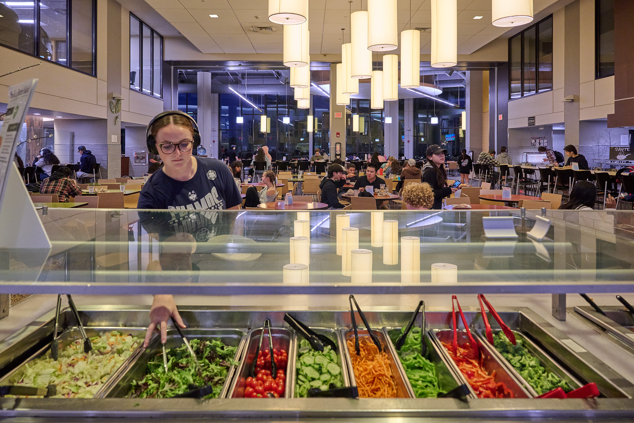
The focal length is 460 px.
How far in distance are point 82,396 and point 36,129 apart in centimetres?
1382

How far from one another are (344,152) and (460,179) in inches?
188

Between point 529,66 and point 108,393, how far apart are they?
50.7 feet

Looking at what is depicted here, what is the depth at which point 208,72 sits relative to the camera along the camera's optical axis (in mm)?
19266

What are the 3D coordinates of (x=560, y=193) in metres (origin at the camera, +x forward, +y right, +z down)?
(11.88, 6.29, -0.46)

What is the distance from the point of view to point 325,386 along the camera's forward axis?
1261 mm

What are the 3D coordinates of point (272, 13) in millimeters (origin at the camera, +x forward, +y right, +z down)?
(3943, -380, -1697)

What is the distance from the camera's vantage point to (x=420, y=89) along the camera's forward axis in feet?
65.0

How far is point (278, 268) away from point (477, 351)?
812 millimetres

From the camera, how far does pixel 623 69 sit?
10.1m

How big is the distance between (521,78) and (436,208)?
426 inches

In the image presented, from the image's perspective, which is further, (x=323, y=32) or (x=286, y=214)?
(x=323, y=32)

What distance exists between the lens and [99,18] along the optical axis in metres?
11.2

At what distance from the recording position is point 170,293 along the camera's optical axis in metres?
0.91

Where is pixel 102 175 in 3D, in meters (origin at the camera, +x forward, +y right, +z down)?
(11.69, -5.46, -0.92)

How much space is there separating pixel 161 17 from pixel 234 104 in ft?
31.6

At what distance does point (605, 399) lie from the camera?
3.38 feet

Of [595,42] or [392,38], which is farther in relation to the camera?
[595,42]

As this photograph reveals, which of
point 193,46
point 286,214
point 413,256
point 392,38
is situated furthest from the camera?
point 193,46

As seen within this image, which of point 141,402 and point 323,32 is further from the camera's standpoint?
point 323,32

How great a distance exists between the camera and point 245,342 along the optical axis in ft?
4.97

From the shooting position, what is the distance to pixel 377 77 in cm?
696

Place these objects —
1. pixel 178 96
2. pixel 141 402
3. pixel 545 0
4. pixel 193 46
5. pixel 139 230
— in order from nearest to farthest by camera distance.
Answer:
pixel 141 402, pixel 139 230, pixel 545 0, pixel 193 46, pixel 178 96
